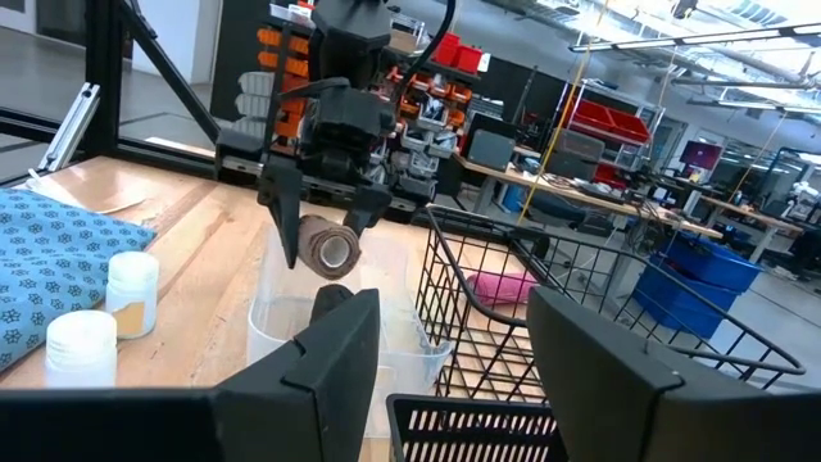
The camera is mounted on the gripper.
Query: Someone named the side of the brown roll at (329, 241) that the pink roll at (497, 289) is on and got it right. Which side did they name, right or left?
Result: right
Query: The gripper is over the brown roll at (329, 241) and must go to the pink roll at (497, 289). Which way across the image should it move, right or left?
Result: right
